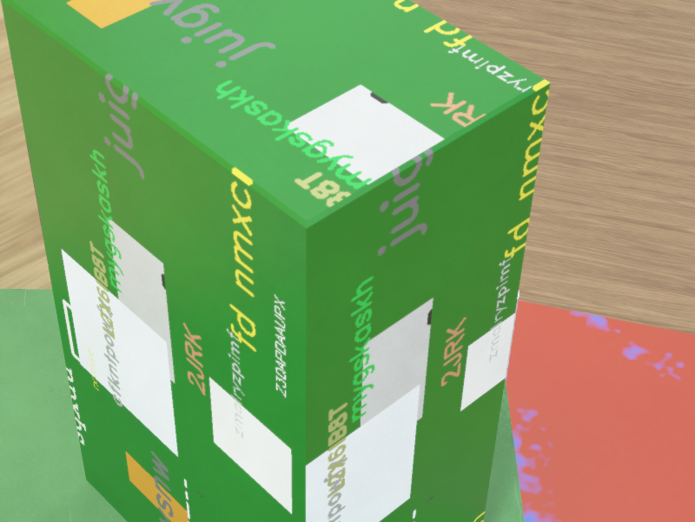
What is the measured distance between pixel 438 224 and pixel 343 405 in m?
0.043

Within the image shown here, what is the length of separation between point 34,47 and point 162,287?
0.058 m

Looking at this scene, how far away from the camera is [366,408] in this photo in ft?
0.946

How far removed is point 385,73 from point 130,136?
5.2 cm

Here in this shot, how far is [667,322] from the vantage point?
1787 mm

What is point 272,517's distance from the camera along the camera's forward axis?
12.17 inches

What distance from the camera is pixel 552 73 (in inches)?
86.17

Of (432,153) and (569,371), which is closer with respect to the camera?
(432,153)

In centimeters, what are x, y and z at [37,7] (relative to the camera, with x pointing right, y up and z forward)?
(-6.5, 5.3, 28.5)

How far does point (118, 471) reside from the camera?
14.79 inches

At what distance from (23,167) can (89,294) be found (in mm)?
197

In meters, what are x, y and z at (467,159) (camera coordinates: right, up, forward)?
(0.023, 0.020, 0.264)

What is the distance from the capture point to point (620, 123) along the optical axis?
6.876ft

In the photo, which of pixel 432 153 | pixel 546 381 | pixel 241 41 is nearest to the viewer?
pixel 432 153

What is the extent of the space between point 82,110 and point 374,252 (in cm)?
7.2

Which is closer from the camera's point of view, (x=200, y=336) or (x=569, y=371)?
(x=200, y=336)

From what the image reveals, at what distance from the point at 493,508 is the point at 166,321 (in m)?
0.140

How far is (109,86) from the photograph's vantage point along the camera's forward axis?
0.882 feet

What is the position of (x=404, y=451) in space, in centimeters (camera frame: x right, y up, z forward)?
(1.3, -4.4, 31.3)

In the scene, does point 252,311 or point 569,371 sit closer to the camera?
point 252,311

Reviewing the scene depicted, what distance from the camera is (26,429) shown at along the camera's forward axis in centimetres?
41.6

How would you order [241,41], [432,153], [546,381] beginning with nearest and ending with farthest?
[432,153] < [241,41] < [546,381]

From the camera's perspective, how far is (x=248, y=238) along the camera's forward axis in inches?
10.04
